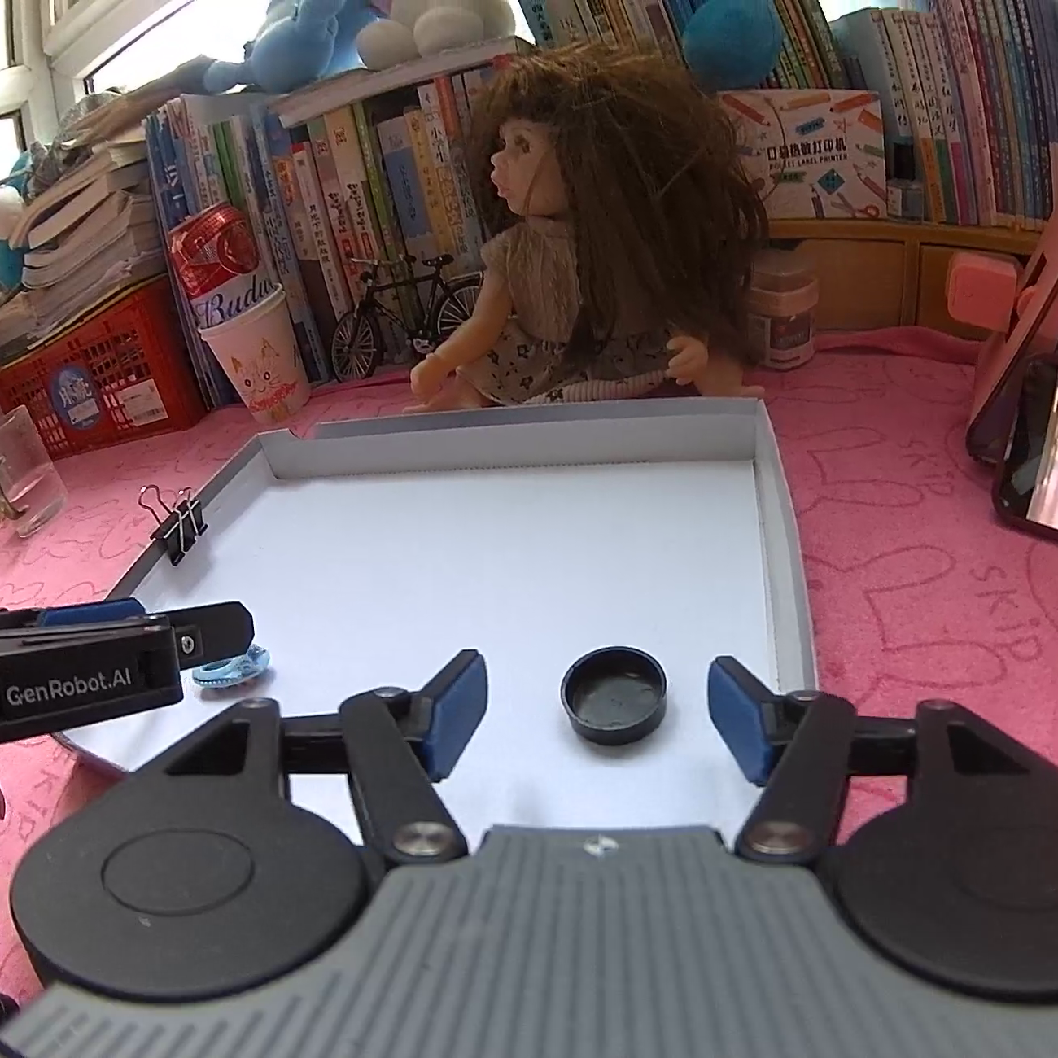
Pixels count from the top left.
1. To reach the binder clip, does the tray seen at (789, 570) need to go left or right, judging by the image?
left
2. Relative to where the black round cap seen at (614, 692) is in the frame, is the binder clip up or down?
up
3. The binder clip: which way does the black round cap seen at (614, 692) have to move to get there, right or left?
left
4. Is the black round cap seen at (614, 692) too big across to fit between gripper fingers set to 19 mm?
yes
